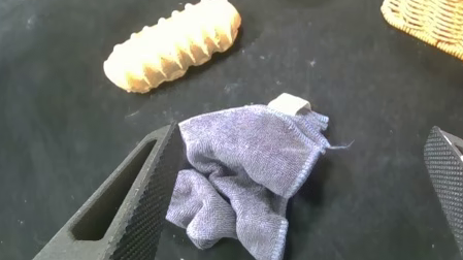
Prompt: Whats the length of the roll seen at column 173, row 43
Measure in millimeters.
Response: Taking its longest dimension, the roll seen at column 173, row 43 measures about 145 millimeters.

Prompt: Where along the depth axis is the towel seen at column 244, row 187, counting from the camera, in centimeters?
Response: The towel seen at column 244, row 187 sits 24.4 centimeters from the camera.

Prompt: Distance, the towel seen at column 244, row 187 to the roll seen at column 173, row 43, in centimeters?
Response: Taking depth into account, the towel seen at column 244, row 187 and the roll seen at column 173, row 43 are 17.2 centimeters apart.

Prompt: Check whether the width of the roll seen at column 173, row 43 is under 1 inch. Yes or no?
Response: No

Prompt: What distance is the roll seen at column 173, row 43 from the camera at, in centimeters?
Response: The roll seen at column 173, row 43 has a depth from the camera of 32.4 centimeters.

